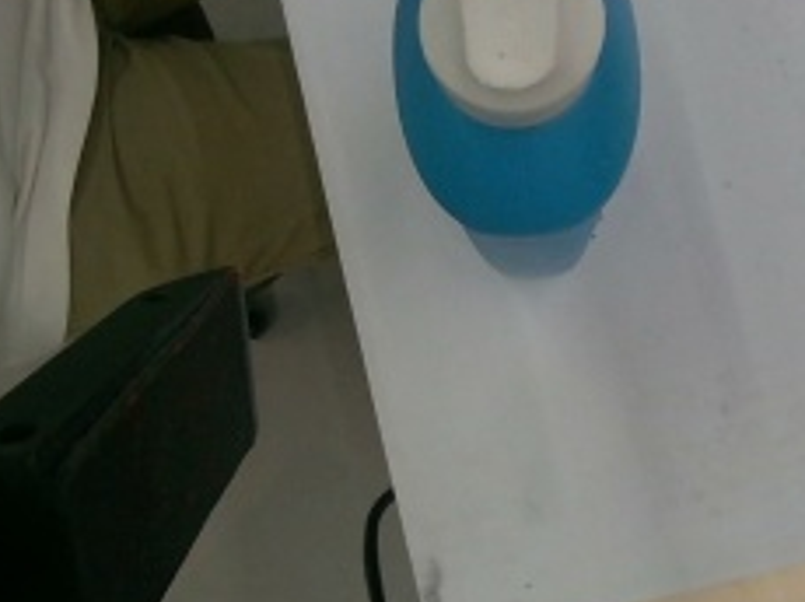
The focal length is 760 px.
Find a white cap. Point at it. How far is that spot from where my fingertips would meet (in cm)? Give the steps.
Where the fingertips would meet: at (580, 298), depth ≈ 11.2 cm
White cap: at (512, 1), depth ≈ 12.3 cm
Forward = object depth - fingertip depth = 12.3 - 11.2 = 1.1 cm
Right of the fingertips ≈ -1.0 cm
Down from the fingertips ≈ -4.8 cm
Straight-line distance = √(forward² + right² + down²) = √(1.1² + (-1.0)² + (-4.8)²) = 5.0 cm
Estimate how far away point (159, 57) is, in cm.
45.6
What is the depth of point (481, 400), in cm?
31.6
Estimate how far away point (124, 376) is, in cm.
7.0
